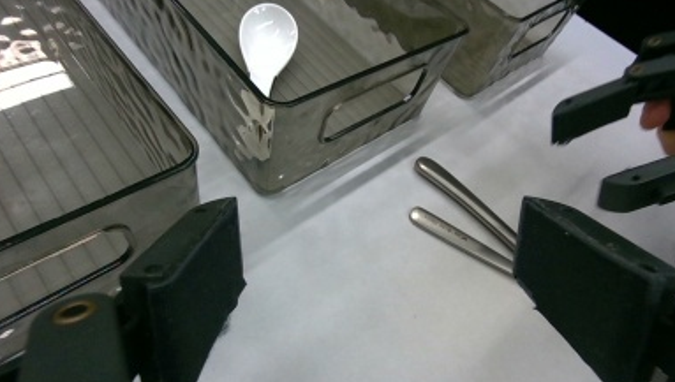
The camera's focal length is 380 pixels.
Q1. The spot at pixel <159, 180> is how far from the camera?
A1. Around 0.135m

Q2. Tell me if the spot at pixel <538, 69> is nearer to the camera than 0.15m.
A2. No

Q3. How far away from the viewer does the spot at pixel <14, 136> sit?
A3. Around 0.214m

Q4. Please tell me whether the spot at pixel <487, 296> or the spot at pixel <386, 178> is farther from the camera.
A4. The spot at pixel <386, 178>

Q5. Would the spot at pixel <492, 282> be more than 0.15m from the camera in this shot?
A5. Yes

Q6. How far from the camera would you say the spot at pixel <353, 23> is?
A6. Around 0.313m

